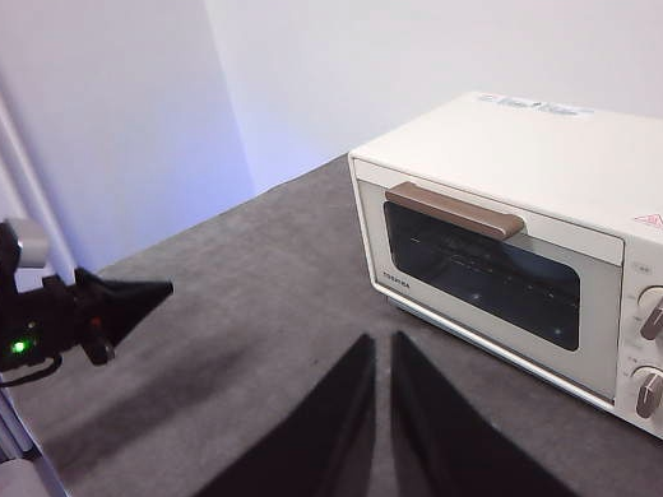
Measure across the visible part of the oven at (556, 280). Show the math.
Physical span ≈ 27.0 cm
Edge pixels: (542, 377), (581, 110)
Span in pixels = √((581 - 542)² + (377 - 110)²) = 270 px
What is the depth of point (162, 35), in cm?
135.2
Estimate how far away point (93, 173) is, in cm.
138.8
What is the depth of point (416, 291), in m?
0.619
